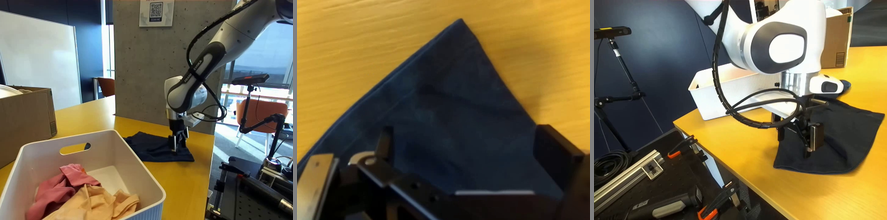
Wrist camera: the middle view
The point at <454, 111> is more remote from the camera than the point at <307, 186> by 8.6 cm.
The point at <390, 57> is more remote from the camera than the point at <432, 201> by 9.0 cm.
Measured from the camera, the cloth @ <458, 87> is 17.7 cm away.
In camera coordinates, the point at <543, 32> has a depth of 17.9 cm.
The depth of the point at <513, 110> is 18.4 cm.
The point at <297, 138> appears at a camera distance of 17.9 cm.
